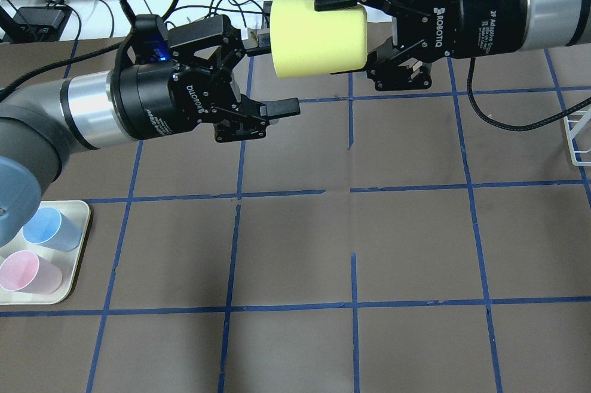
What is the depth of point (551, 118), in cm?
91.9
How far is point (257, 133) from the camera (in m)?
0.49
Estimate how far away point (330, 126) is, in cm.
95.3
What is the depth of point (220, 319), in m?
0.79
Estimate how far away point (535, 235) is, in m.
0.83
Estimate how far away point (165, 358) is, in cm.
76.6
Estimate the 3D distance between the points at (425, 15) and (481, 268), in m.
0.56
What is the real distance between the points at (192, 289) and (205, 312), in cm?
5.2
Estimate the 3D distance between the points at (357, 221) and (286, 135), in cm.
26.5
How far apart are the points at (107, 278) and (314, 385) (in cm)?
46.3
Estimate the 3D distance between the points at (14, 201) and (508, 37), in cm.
43.0
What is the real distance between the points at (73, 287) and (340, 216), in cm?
54.9
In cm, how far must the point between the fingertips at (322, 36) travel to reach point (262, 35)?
5.8
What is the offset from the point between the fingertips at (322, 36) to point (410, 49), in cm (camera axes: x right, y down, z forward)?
8.3, 1.6, -0.7
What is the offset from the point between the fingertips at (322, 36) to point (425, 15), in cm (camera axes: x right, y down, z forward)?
9.1, -0.3, -3.8
